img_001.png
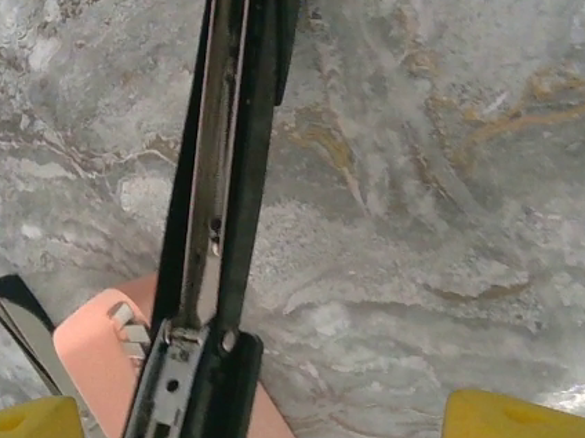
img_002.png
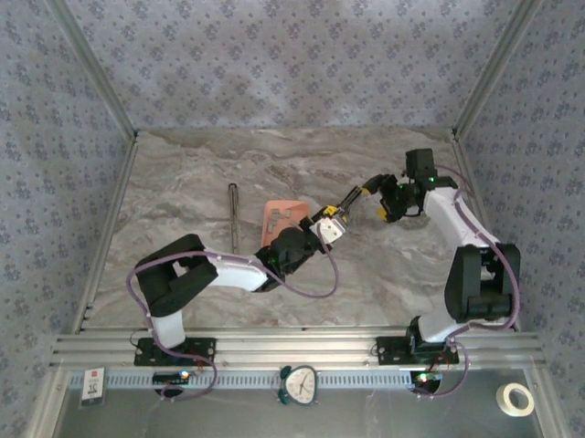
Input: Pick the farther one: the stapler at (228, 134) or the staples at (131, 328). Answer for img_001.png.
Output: The farther one is the staples.
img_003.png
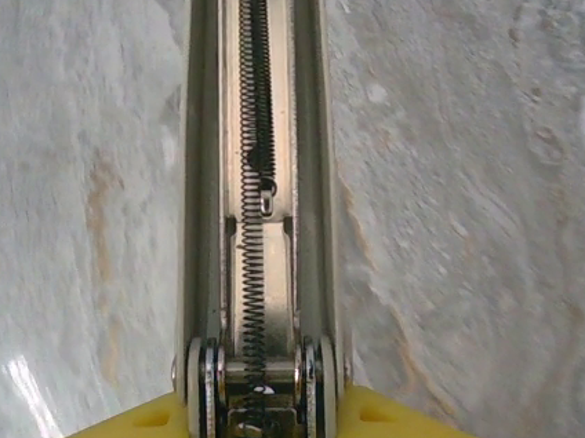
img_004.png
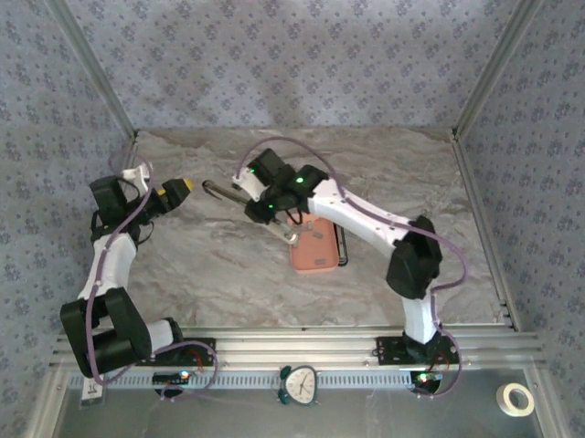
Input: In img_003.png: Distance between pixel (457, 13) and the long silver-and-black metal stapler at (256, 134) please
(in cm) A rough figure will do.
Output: That's roughly 26 cm.
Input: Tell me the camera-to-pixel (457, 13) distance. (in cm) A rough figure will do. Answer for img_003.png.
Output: About 30 cm from the camera.
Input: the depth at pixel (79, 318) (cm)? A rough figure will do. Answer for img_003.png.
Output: 27 cm or so.
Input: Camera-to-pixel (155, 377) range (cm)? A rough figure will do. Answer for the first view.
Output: Its depth is about 15 cm.
